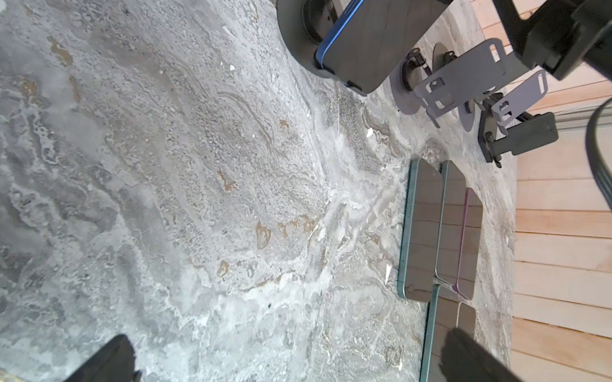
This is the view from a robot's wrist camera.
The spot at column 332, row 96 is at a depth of 255 mm.
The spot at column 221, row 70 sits 179 mm from the camera.
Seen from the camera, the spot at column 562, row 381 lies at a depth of 654 mm.
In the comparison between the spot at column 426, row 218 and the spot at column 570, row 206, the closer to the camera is the spot at column 426, row 218.
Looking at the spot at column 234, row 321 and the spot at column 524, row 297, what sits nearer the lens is the spot at column 234, row 321.
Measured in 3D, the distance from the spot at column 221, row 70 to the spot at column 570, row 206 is 840 mm.
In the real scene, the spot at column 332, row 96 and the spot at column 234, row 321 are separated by 172 mm, point to point.
